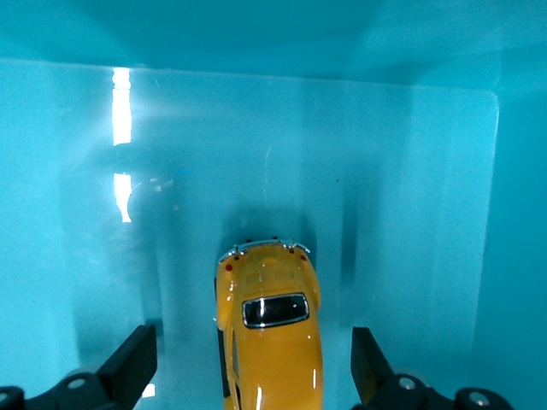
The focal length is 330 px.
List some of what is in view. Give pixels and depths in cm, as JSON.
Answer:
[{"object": "car", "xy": [272, 342], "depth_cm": 12.3}]

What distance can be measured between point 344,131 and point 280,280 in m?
0.079

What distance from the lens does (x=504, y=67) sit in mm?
137

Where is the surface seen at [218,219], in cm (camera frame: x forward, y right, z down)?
(15.3, -2.7, 0.5)

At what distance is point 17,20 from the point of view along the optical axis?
9.7cm

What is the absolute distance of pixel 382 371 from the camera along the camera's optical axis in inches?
4.49

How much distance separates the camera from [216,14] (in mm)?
92

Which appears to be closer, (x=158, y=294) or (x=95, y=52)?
(x=95, y=52)

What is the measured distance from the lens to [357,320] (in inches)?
6.97

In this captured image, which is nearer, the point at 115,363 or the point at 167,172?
the point at 115,363

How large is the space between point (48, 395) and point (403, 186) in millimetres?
168

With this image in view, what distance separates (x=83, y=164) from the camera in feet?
0.451

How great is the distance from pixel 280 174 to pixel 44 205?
102mm

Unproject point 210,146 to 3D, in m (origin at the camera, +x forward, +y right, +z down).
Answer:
(0.147, -0.029, -0.028)

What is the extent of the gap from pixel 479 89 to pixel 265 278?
0.482 ft

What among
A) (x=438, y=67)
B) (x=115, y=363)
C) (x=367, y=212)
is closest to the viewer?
(x=115, y=363)

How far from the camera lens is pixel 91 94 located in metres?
0.134

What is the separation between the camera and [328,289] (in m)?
0.171
